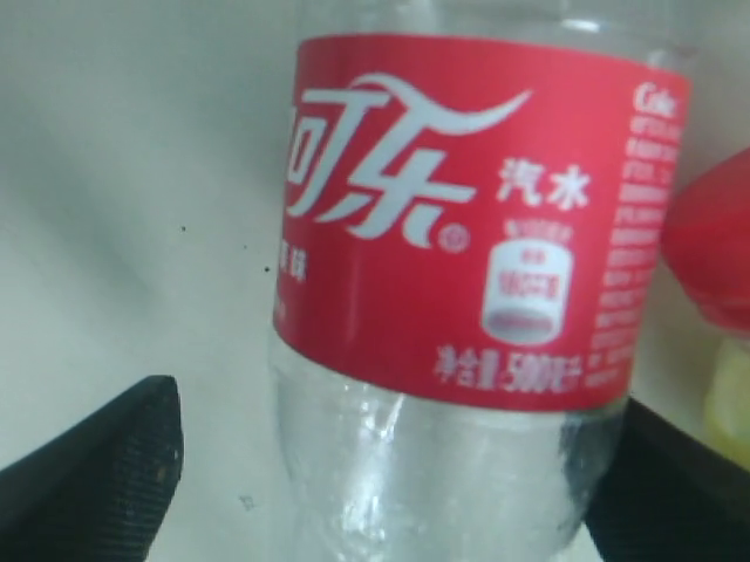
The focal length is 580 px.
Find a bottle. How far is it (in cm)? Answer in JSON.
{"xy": [485, 145], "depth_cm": 6.9}
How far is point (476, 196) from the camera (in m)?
0.070
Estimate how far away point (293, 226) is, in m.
0.087
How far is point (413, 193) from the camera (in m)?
0.072
